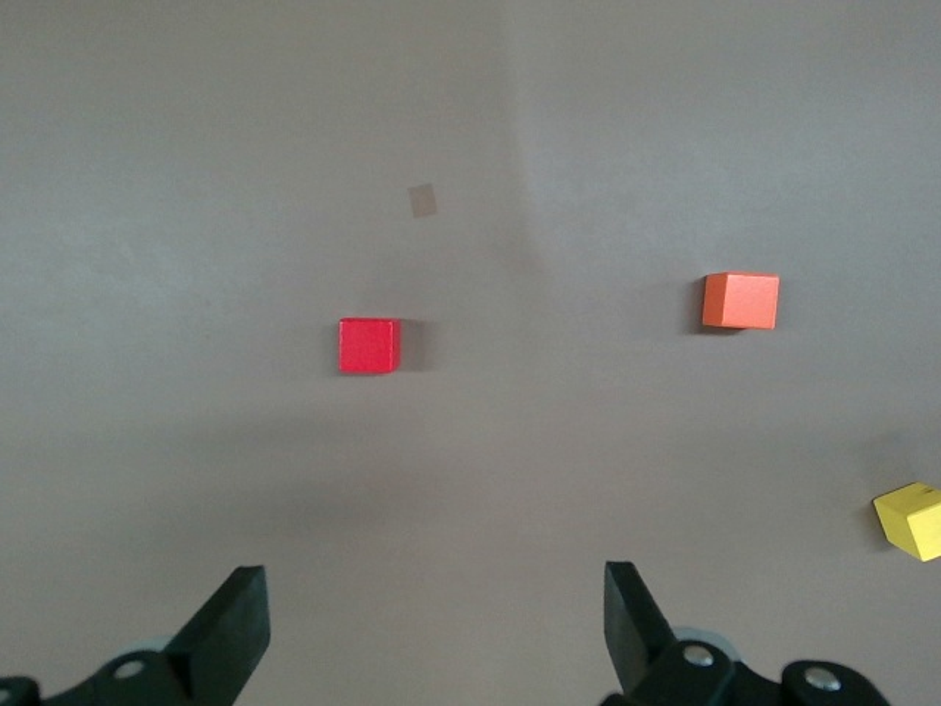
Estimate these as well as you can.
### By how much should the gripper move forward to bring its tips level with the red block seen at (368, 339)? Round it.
36cm

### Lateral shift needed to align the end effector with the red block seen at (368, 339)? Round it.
left by 9cm

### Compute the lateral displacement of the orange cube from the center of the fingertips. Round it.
right by 25cm

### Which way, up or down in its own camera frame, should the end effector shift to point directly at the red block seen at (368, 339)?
up

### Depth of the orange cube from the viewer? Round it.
51cm

